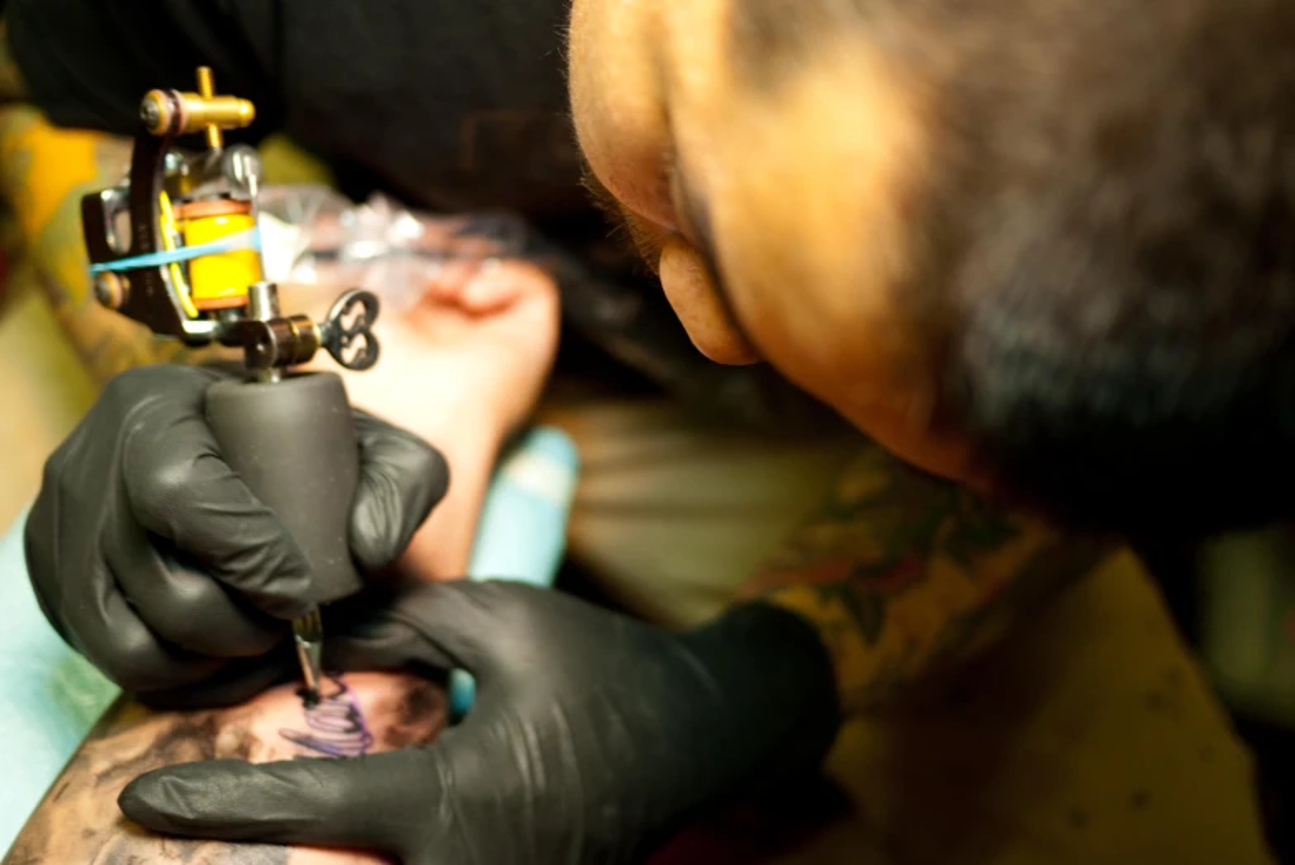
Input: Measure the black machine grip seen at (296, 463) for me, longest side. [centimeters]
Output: Approx. 6 centimeters.
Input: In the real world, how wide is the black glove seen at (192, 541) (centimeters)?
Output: Approx. 10 centimeters.
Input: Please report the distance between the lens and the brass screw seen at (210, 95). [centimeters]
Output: Approx. 38 centimeters.
